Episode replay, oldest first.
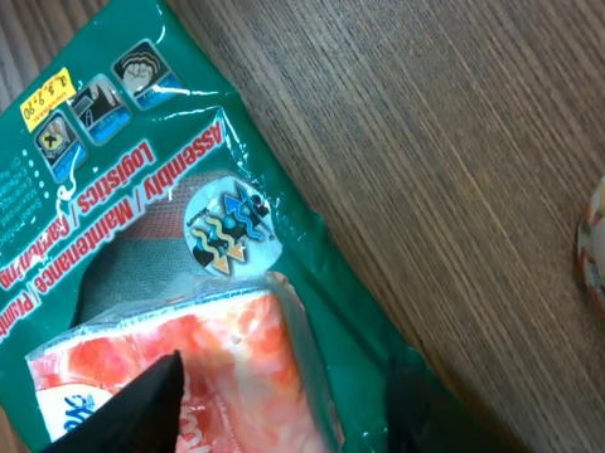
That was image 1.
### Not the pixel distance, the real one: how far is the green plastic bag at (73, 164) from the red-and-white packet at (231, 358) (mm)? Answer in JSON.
{"estimate_mm": 80}

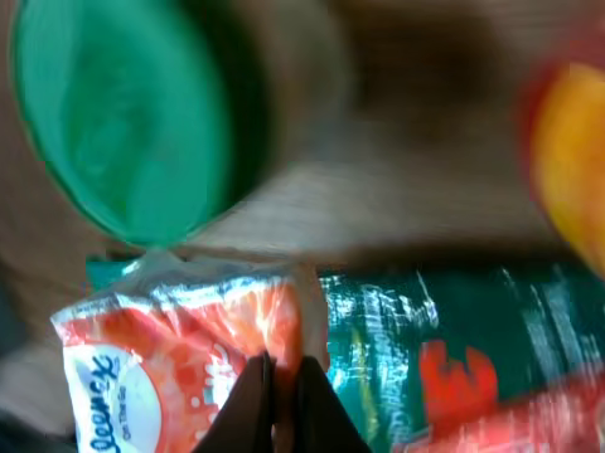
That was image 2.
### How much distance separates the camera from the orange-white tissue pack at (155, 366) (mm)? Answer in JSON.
{"estimate_mm": 105}

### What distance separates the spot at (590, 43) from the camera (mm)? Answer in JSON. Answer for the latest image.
{"estimate_mm": 117}

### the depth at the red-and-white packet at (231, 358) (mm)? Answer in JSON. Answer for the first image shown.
{"estimate_mm": 95}

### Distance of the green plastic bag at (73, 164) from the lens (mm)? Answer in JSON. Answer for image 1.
{"estimate_mm": 124}

